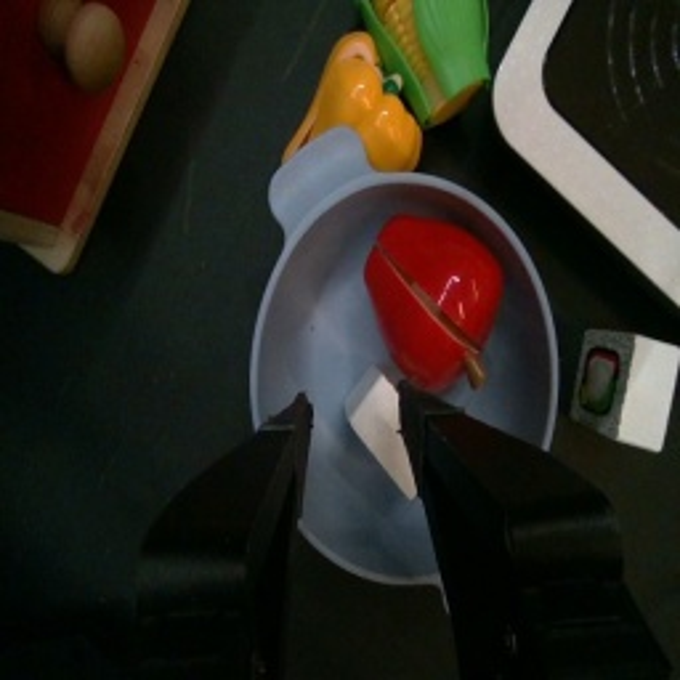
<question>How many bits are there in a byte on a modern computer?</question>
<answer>Eight bits</answer>
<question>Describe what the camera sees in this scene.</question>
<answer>A black two-fingered gripper reaches over a blue-grey pan holding a red toy fruit or vegetable and a white block-like piece. Around it on a dark surface are a yellow toy pepper, a toy ear of corn, a sushi-like toy piece and part of a white-edged device with a black top. A red tray with a wooden edge and brown egg-shaped objects is in the upper left corner.</answer>
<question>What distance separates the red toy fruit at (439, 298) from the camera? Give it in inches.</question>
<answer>Roughly 6.0 in from the viewpoint.</answer>
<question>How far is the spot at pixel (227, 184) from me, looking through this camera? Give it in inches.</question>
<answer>Maybe 8.0 in.</answer>
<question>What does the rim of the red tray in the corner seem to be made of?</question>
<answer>It seems to be made of light-coloured wood.</answer>
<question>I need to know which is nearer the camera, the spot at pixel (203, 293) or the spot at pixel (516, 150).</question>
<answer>The spot at pixel (516, 150) is nearer the lens.</answer>
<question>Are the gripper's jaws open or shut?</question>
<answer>Open</answer>
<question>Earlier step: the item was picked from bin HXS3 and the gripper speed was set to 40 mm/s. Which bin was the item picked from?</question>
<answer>HXS3</answer>
